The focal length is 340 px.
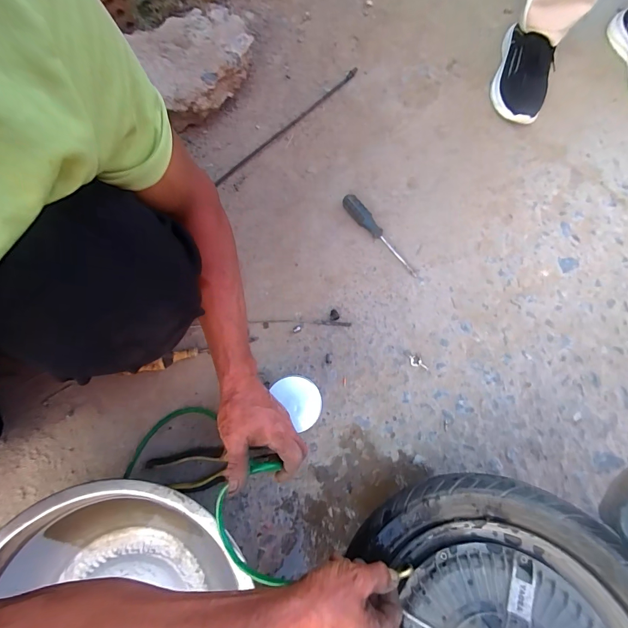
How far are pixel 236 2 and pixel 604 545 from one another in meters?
1.051

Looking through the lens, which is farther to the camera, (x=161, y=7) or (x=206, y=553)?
(x=161, y=7)

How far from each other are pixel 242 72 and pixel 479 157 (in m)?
0.483

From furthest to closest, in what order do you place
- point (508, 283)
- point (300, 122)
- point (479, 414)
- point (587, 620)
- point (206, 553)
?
point (300, 122), point (508, 283), point (479, 414), point (206, 553), point (587, 620)

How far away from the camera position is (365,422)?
555mm

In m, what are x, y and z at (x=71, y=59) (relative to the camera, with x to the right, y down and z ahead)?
(-0.123, -0.129, 0.175)

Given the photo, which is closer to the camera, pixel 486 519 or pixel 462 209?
pixel 486 519

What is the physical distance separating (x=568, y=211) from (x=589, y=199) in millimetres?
51

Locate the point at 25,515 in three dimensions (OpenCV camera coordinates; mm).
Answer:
(-354, 249, 427)

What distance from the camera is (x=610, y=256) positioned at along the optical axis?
0.626 meters

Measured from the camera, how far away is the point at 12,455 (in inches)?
21.19

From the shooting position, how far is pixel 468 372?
0.575 meters

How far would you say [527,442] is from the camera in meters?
0.549

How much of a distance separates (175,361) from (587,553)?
570 millimetres

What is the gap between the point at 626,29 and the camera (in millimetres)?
721

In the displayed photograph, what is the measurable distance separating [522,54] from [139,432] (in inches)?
38.45

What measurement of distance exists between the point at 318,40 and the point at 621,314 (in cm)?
80.0

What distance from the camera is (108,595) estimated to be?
0.288 meters

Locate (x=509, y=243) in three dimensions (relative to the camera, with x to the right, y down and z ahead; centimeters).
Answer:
(36.4, -13.1, 63.7)

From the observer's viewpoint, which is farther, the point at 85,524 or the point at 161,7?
the point at 161,7

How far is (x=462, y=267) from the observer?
619mm

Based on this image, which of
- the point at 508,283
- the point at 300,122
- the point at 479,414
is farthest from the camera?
the point at 300,122

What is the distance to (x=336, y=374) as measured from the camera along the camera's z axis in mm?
572
